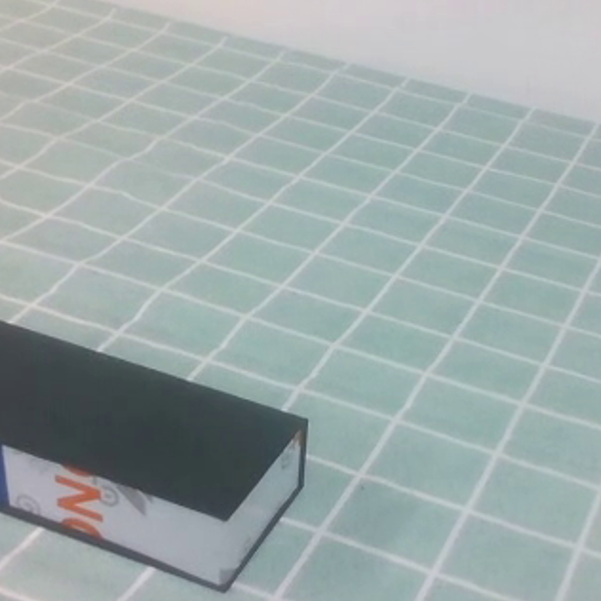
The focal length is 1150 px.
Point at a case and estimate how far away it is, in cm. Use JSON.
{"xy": [75, 442], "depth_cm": 44.8}
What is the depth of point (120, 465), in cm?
44.1
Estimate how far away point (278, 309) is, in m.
0.617
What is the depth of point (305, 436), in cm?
48.1
